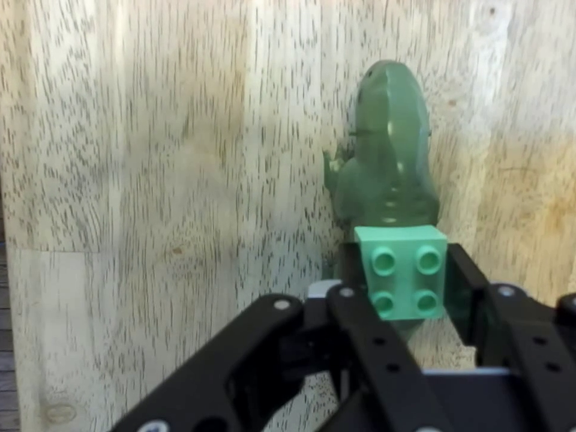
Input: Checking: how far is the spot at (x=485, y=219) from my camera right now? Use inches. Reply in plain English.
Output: From the viewpoint of this photo, the spot at (x=485, y=219) is 9.2 inches away.
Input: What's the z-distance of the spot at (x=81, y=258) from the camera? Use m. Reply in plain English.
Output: The spot at (x=81, y=258) appears at a camera distance of 0.219 meters.
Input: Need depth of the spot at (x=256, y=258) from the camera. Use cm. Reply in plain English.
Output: The spot at (x=256, y=258) lies at roughly 22.7 centimeters from the camera.
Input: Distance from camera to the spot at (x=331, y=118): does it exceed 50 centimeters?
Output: no
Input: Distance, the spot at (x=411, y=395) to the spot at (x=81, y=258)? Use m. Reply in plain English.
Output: The spot at (x=81, y=258) lies at a distance from the spot at (x=411, y=395) of about 0.187 meters.
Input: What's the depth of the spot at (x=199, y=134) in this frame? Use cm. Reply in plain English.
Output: The spot at (x=199, y=134) appears at a camera distance of 21.0 centimeters.
